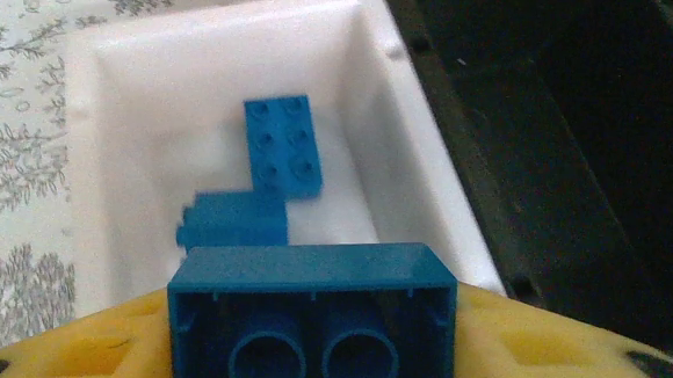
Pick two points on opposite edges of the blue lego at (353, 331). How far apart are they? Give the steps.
True size ≈ 4.7 cm
Edges: (171, 331), (455, 331)
Apparent size = 455 - 171 = 284 px
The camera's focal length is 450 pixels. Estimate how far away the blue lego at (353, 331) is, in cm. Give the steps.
Depth = focal length × true size / apparent size = 450 × 4.7 / 284 = 7.4 cm
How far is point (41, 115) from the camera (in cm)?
23.2
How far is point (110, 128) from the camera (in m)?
0.162
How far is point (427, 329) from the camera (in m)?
0.083
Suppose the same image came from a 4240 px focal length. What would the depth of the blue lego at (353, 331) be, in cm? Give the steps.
Depth = focal length × true size / apparent size = 4240 × 4.7 / 284 = 70.2 cm
